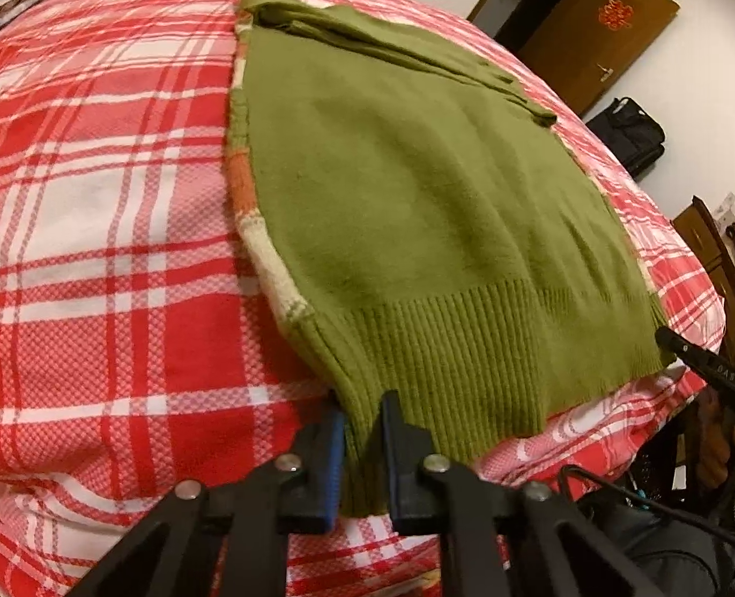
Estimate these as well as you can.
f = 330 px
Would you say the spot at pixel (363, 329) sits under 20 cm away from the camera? Yep
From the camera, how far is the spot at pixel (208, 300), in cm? 10.4 cm
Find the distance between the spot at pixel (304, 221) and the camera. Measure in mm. 125 mm
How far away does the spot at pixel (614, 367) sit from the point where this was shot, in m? 0.194 m
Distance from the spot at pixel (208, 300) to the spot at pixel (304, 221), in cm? 4.8 cm
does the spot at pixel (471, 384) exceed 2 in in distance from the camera Yep
